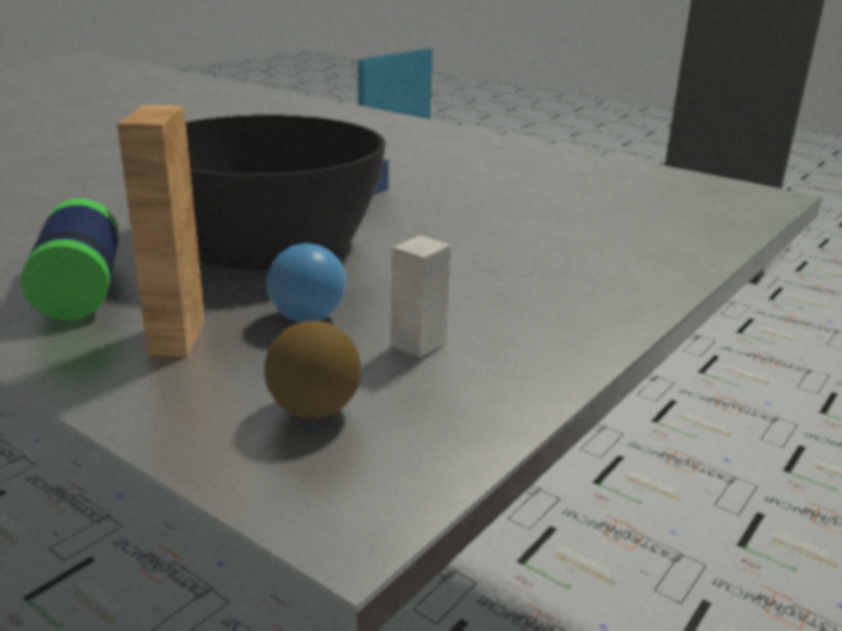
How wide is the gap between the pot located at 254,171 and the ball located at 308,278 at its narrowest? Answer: 5.8 cm
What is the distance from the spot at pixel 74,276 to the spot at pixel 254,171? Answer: 31.5 cm
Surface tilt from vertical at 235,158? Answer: 18°
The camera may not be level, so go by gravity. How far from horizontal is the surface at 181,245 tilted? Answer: 89°
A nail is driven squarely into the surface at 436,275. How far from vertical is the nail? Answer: 90°
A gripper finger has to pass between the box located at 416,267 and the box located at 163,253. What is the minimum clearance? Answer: 15.9 cm
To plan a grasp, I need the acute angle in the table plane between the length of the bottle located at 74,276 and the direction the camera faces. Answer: 15°
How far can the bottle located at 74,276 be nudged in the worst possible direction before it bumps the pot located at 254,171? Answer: 4.3 cm
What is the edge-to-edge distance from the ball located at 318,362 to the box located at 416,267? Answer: 7.5 cm
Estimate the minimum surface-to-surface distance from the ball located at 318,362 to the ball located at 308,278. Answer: 8.2 cm
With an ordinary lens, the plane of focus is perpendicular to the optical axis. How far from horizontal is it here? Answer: 64°
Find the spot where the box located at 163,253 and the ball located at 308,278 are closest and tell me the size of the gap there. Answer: 5.5 cm
